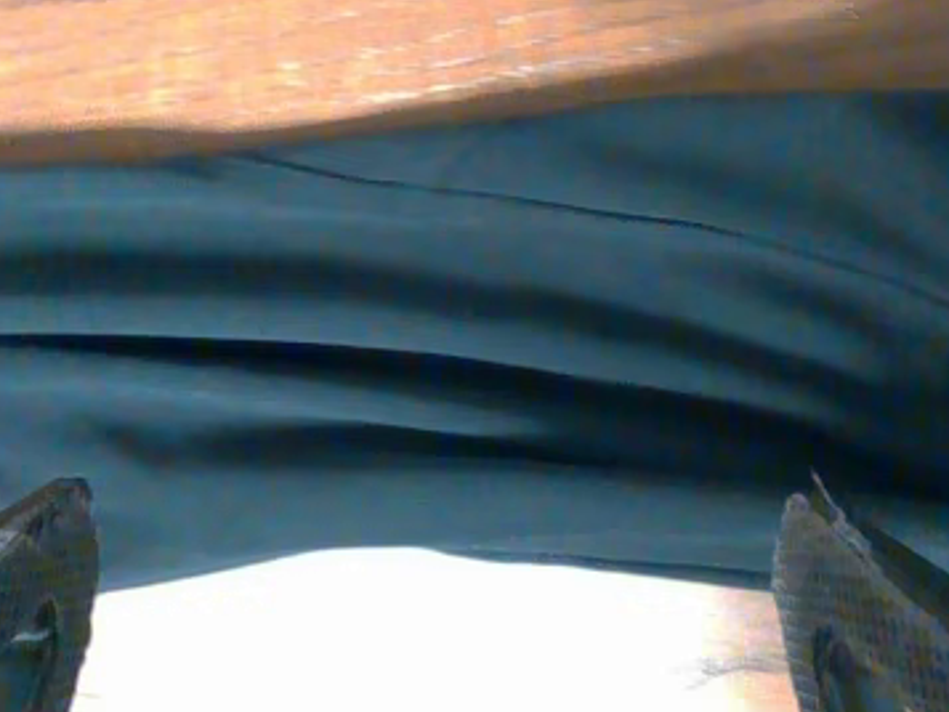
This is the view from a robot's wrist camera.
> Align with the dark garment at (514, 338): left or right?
right
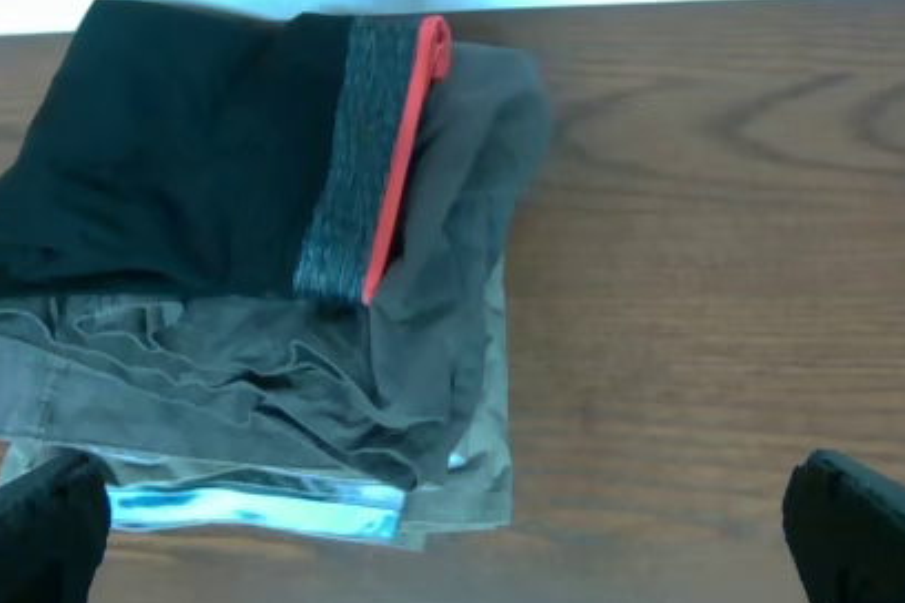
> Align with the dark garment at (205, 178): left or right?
left
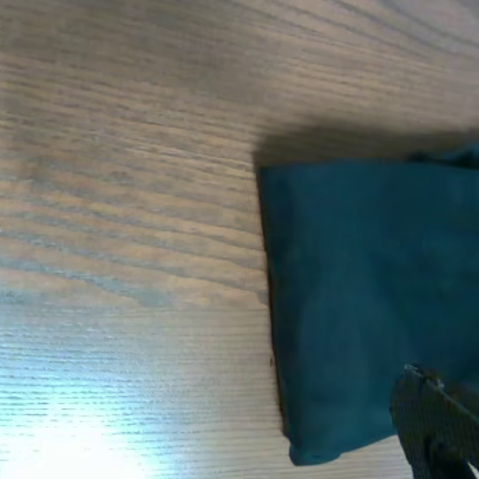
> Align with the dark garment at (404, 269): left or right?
right
